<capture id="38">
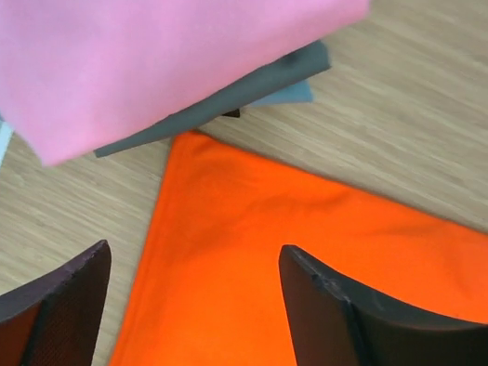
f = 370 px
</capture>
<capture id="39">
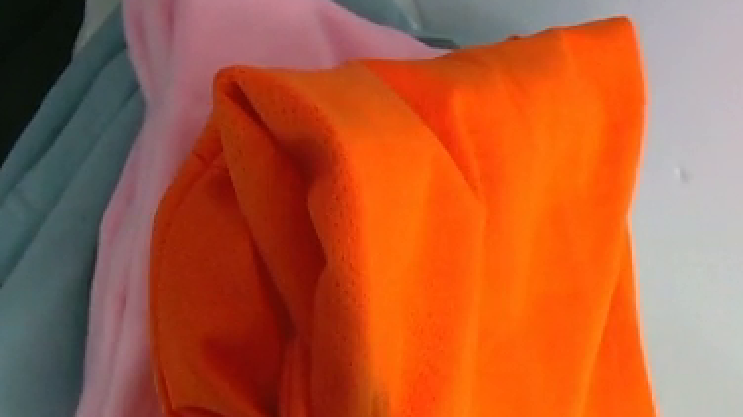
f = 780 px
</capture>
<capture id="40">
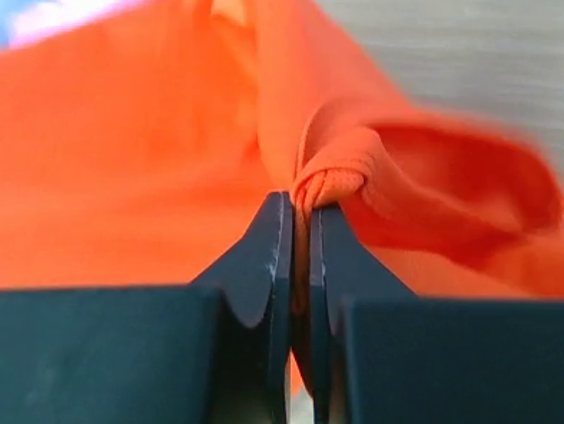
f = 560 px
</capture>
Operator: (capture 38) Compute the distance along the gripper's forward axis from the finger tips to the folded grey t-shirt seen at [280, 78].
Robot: 5.3 inches
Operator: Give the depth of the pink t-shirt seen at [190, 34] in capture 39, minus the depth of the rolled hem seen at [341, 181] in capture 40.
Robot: 1.8 inches
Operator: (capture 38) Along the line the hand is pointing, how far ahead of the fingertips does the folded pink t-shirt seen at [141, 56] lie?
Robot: 4.3 inches
